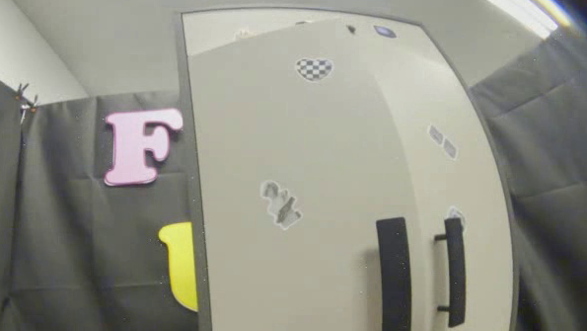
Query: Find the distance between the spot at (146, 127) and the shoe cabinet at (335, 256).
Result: 106.5 cm.
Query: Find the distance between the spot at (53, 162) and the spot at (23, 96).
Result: 47.2 cm.
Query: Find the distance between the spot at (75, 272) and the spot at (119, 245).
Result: 18.7 cm.
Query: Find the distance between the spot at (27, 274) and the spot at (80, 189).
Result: 40.0 cm.
